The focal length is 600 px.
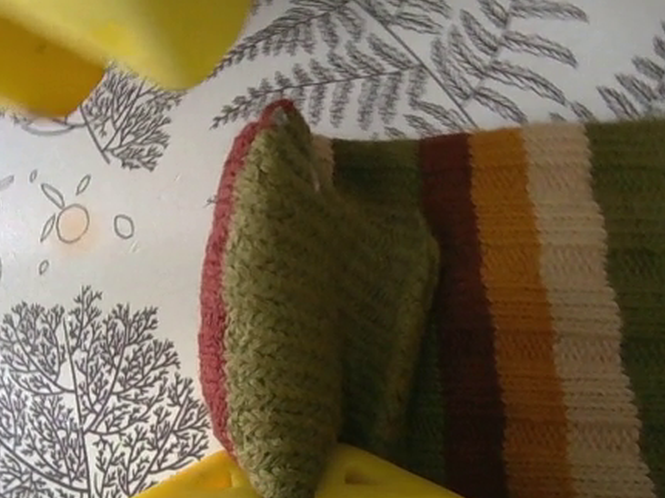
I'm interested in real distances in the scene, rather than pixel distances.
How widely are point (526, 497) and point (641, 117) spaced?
0.069m

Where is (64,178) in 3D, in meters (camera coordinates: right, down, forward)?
(-0.063, -0.017, 0.137)

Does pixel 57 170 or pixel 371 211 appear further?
pixel 57 170

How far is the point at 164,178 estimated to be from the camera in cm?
13.1

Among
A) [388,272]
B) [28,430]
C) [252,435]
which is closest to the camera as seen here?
[252,435]

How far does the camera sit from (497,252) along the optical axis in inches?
4.19

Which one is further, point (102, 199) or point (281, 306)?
point (102, 199)

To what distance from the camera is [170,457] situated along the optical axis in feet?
0.372

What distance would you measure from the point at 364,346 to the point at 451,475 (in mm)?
26

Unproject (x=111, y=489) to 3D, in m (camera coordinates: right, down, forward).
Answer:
(-0.043, 0.047, 0.114)

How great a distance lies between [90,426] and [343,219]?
0.070 metres

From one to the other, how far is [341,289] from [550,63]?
0.063m

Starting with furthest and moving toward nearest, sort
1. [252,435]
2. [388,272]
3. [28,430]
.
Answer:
[28,430], [388,272], [252,435]

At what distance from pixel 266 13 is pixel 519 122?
0.062 meters

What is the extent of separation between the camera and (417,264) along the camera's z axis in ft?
0.338

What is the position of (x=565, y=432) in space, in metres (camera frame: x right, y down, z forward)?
(0.036, 0.029, 0.097)

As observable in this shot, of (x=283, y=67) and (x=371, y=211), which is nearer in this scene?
(x=371, y=211)

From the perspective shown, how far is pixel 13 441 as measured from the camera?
0.122 m

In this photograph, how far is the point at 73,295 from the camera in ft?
0.421

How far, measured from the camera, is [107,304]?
0.126 m

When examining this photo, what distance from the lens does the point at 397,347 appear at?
9.9 centimetres

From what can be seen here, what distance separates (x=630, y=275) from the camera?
0.333ft

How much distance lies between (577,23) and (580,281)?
0.170ft
